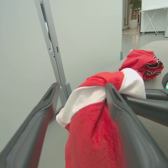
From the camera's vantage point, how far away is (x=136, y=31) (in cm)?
407.6

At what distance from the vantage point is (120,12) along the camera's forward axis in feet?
3.895

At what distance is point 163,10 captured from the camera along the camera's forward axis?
2.954 metres

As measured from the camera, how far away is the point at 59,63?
2.451 feet

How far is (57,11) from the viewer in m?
0.647

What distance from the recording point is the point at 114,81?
0.115 meters

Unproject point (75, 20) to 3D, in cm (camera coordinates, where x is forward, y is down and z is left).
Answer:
(76.5, -43.4, 5.6)

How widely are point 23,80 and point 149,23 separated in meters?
3.945

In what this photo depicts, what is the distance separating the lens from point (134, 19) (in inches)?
168.75

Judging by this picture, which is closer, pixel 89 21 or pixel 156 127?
pixel 156 127

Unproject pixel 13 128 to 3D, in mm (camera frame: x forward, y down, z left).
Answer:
(594, 239, 378)

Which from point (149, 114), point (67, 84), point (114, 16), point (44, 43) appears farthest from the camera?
point (114, 16)

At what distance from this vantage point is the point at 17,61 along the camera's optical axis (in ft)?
1.790

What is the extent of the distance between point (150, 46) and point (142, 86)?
95.2 cm

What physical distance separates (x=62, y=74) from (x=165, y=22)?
362.6 cm

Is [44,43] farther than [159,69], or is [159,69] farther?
[44,43]

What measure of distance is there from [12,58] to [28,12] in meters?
0.240
